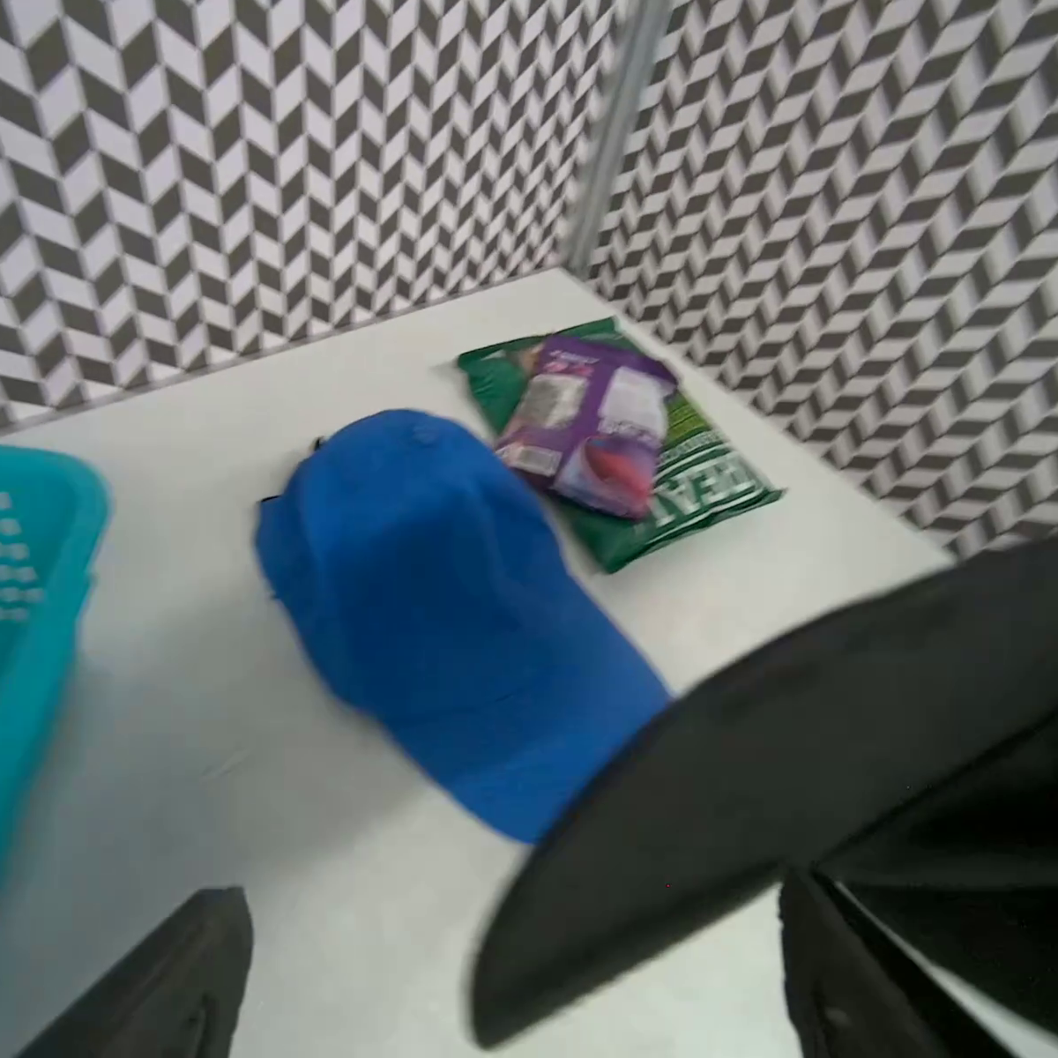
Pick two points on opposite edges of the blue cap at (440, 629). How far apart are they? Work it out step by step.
Actual span ≈ 16.6 cm
Opposite edges: (360, 713), (546, 519)
Span in pixels = √((546 − 360)² + (713 − 519)²) = 269 px
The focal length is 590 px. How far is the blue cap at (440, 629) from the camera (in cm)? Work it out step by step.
Depth = focal length × actual span ÷ span in pixels = 590 × 16.6 ÷ 269 = 36.4 cm
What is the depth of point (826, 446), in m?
0.636
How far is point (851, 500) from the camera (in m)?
0.585
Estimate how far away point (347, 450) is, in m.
0.344
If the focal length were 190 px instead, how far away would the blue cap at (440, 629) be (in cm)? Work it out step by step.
Depth = focal length × actual span ÷ span in pixels = 190 × 16.6 ÷ 269 = 11.7 cm
